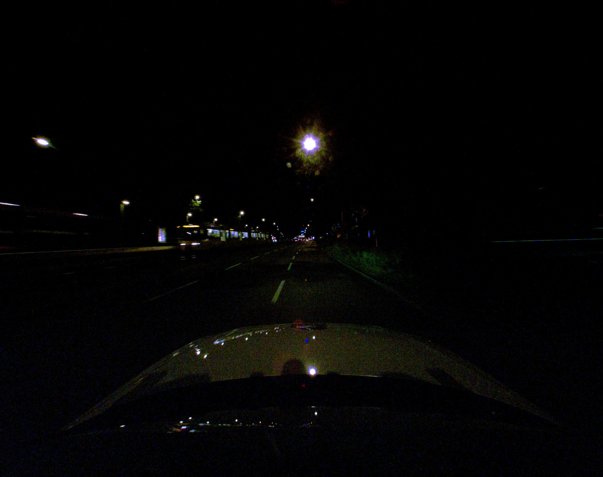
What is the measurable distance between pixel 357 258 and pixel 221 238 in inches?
906

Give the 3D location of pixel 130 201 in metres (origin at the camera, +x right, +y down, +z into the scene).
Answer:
(-27.14, -5.49, 34.98)

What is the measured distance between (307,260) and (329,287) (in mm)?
9324

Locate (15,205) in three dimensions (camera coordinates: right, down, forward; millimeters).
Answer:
(-15514, -1690, 12056)

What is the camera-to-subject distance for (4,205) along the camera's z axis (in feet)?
39.8

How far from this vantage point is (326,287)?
7.06m

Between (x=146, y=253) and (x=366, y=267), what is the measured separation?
2153 cm

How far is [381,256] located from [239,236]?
31045mm

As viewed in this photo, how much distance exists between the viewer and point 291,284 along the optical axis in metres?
7.67

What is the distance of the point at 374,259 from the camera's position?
34.7 feet

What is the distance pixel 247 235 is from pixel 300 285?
3794cm

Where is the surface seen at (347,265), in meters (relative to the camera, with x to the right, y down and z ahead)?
(2.27, 1.51, 12.34)

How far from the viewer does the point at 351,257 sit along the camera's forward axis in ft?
44.2

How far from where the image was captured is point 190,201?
48.4 meters

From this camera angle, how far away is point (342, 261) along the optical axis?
1402 centimetres

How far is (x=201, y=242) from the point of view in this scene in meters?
25.7

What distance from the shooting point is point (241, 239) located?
3950cm
